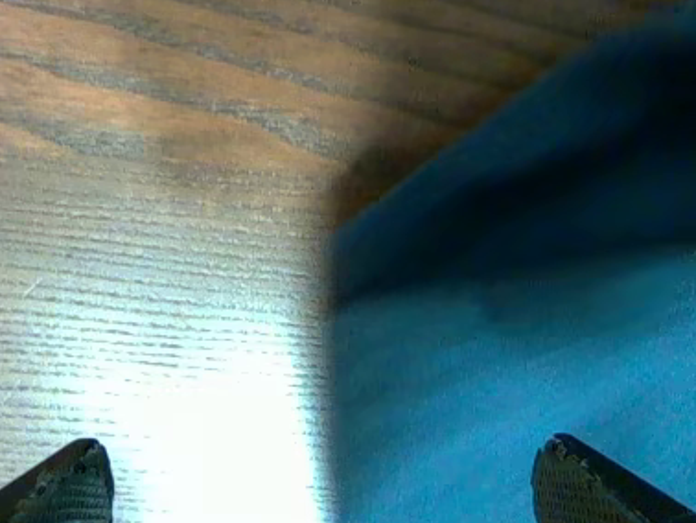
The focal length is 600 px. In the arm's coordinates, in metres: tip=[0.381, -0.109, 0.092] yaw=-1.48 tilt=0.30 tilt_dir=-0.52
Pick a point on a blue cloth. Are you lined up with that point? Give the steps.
Blue cloth: at (621, 282)
Spot straight below the gripper: (266, 293)
Error right in the picture ≈ 0.111 m
Error up in the picture ≈ 0.005 m
Picture right, in the arm's axes = (cos(yaw), sin(yaw)) = (cos(-1.48), sin(-1.48)) = (0.091, -0.996)
Picture up, in the arm's axes = (-sin(yaw), cos(yaw)) = (0.996, 0.091)
Move = error right × picture right + error up × picture up = 0.111 × (0.091, -0.996) + 0.005 × (0.996, 0.091) = (0.015, -0.110) m
Goal = tip + move = (0.381, -0.109) + (0.015, -0.110) = (0.396, -0.219) m
Distance to move = √(0.015² + (-0.110)²) = 0.111 m
Lined up (within 0.02 m)? 0.111 ≥ 0.02, so no
